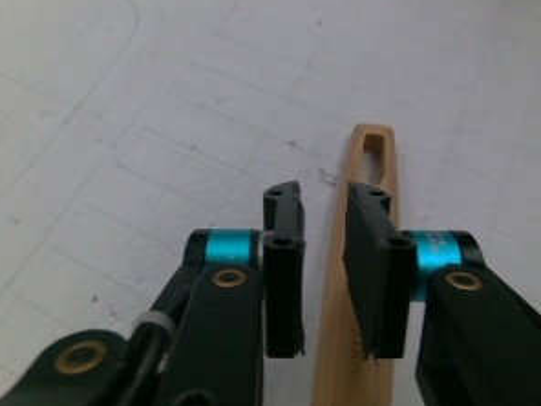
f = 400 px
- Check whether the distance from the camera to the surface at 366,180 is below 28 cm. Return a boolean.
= True
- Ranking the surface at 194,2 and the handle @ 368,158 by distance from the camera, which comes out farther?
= surface at 194,2
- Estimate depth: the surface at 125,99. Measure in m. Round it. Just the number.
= 0.17
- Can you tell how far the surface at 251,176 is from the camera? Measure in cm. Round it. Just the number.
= 16
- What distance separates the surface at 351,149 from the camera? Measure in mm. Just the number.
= 156
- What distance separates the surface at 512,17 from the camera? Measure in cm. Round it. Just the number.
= 19
